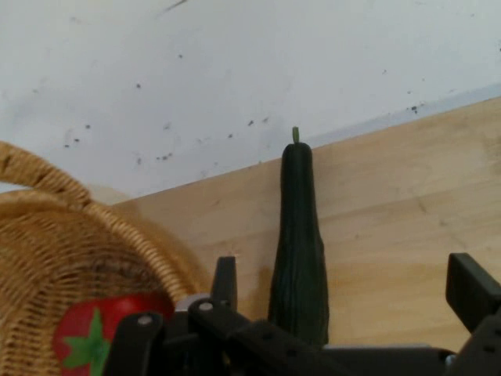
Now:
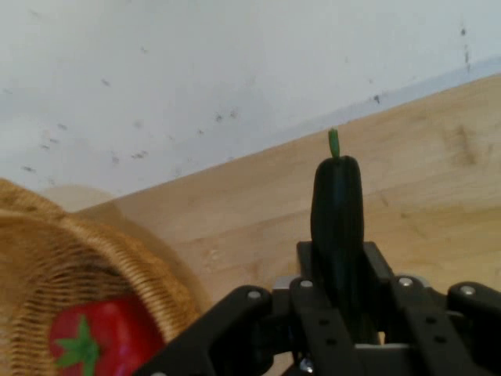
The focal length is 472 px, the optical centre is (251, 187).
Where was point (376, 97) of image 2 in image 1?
[414, 107]
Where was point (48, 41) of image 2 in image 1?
[80, 43]
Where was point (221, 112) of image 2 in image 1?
[254, 118]
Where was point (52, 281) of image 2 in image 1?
[58, 282]
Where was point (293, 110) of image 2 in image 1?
[328, 117]
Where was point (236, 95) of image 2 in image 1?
[269, 101]
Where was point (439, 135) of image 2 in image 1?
[480, 143]
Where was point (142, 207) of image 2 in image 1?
[163, 208]
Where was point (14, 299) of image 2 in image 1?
[14, 300]
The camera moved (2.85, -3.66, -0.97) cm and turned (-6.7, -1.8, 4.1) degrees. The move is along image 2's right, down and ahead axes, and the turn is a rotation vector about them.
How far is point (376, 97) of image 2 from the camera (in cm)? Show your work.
In image 1: (414, 107)
Lens distortion: small
Corrected for the turn = (414, 107) rotated by (6.7, 1.8, -4.1) degrees = (427, 35)
Parallax in y = 35 - 97 = -62 px
Pixels from centre = 35 - 187 = -152 px
Depth = (focal length × move down - pixels from centre × move ahead) / parallax = (472 × (-3.66) - (-152) × (-0.97)) / (-62) = (-1727.52 - 147.44) / (-62) = -1874.96 / (-62) = 30.2 cm
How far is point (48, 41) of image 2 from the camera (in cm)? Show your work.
In image 1: (80, 43)
Lens distortion: small
Corrected for the turn = (80, 43) rotated by (6.7, 1.8, -4.1) degrees = (78, -5)
Parallax in y = -5 - 41 = -46 px
Pixels from centre = -5 - 187 = -192 px
Depth = (focal length × move down - pixels from centre × move ahead) / parallax = (472 × (-3.66) - (-192) × (-0.97)) / (-46) = (-1727.52 - 186.24) / (-46) = -1913.76 / (-46) = 41.6 cm
